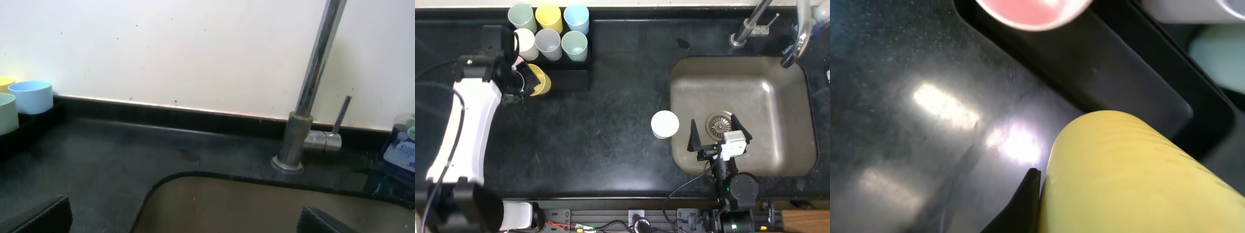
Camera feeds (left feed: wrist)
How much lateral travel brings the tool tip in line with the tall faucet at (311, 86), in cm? Maybe 16.9 cm to the right.
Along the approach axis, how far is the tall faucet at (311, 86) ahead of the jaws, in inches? I'd say 10.6 in.
